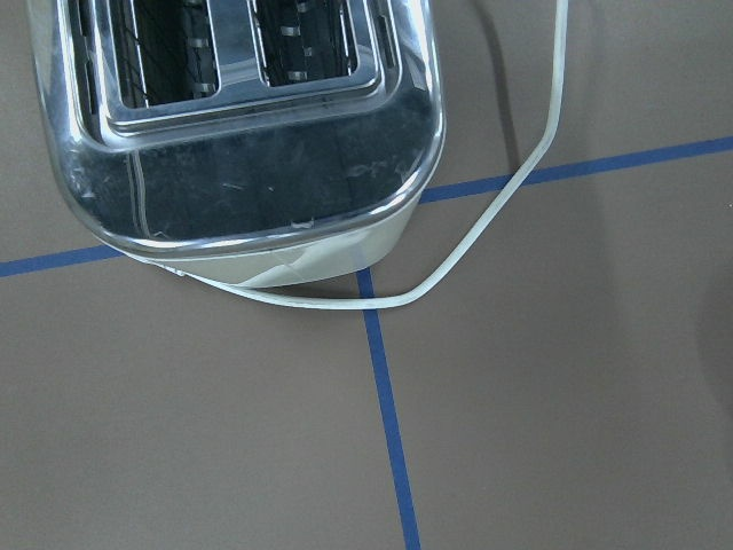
Question: How far does the surface at (178, 143) lie from the point of view of this shot?
Answer: About 0.19 meters.

Question: How far does the surface at (215, 203) lie from the point of view of this shot?
Answer: About 0.19 meters.

Question: How far does the surface at (46, 240) lie from the point of view of this shot?
Answer: About 0.37 meters.

